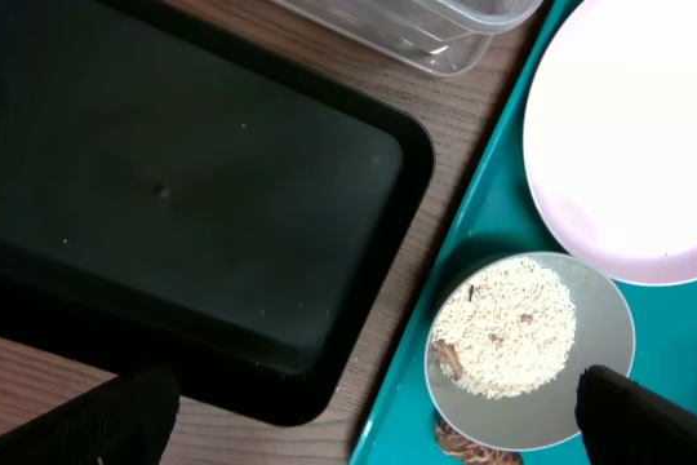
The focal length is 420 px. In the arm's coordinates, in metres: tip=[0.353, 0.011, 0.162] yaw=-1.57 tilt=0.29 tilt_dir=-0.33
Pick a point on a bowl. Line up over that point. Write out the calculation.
Bowl: pixel (525, 421)
Spot straight below the gripper: (351, 241)
Offset right in the picture ~ 0.105 m
Offset up in the picture ~ -0.109 m
Picture right, in the arm's axes = (cos(yaw), sin(yaw)) = (cos(-1.57), sin(-1.57)) = (0.001, -1.000)
Picture up, in the arm's axes = (-sin(yaw), cos(yaw)) = (1.000, 0.001)
Move = offset right * picture right + offset up * picture up = 0.105 * (0.001, -1.000) + (-0.109) * (1.000, 0.001) = (-0.109, -0.105) m
Goal = tip + move = (0.353, 0.011) + (-0.109, -0.105) = (0.244, -0.094) m
Distance to move = sqrt((-0.109)**2 + (-0.105)**2) = 0.151 m
Already lined up (within 0.02 m)? 0.151 >= 0.02, so no
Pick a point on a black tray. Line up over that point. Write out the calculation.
Black tray: pixel (195, 182)
Spot straight below the gripper: (351, 241)
Offset right in the picture ~ -0.091 m
Offset up in the picture ~ 0.035 m
Picture right, in the arm's axes = (cos(yaw), sin(yaw)) = (cos(-1.57), sin(-1.57)) = (0.001, -1.000)
Picture up, in the arm's axes = (-sin(yaw), cos(yaw)) = (1.000, 0.001)
Move = offset right * picture right + offset up * picture up = -0.091 * (0.001, -1.000) + 0.035 * (1.000, 0.001) = (0.035, 0.091) m
Goal = tip + move = (0.353, 0.011) + (0.035, 0.091) = (0.388, 0.102) m
Distance to move = sqrt(0.035**2 + 0.091**2) = 0.097 m
Already lined up (within 0.02 m)? 0.097 >= 0.02, so no
